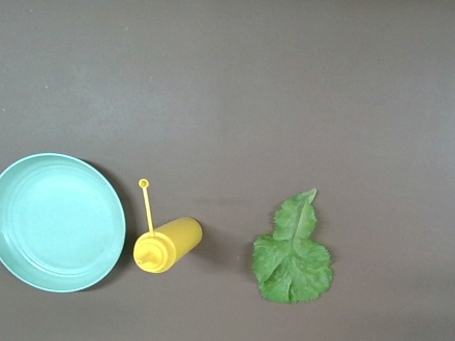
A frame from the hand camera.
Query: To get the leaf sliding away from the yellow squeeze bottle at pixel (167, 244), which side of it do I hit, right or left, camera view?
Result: Left.
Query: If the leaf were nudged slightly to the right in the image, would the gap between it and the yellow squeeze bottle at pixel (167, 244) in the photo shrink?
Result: No.
